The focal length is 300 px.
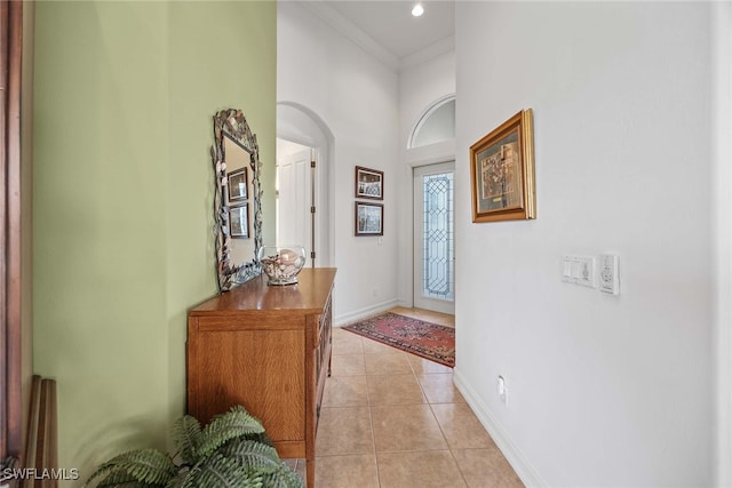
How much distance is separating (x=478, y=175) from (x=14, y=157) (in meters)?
1.89

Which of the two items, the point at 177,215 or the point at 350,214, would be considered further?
the point at 350,214

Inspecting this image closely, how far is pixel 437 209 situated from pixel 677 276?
355 centimetres

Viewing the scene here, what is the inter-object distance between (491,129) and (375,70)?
117 inches

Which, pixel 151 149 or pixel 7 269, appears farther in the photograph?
pixel 151 149

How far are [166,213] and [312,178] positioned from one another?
2754 millimetres

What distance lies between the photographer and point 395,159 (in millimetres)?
4410

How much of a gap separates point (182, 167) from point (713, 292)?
1.58 metres

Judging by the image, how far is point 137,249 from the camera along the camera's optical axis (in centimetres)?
102

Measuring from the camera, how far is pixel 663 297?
0.76 metres

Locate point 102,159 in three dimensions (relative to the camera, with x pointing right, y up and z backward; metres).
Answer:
(-0.87, 0.28, -0.98)

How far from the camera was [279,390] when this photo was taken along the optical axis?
4.00ft

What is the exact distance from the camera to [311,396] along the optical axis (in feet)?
4.05

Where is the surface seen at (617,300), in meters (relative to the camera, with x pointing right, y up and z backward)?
(0.76, -0.17, -0.90)

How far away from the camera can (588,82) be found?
39.4 inches

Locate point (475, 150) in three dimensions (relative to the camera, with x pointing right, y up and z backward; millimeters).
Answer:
(674, 579, -1837)

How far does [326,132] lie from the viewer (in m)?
3.49

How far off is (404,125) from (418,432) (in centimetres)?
388

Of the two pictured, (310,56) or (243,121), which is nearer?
(243,121)

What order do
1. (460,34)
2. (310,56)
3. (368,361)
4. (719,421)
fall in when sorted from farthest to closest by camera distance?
1. (310,56)
2. (368,361)
3. (460,34)
4. (719,421)

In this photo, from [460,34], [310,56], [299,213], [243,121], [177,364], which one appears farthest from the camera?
[299,213]

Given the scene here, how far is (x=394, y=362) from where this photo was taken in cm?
269

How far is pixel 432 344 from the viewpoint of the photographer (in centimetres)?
310
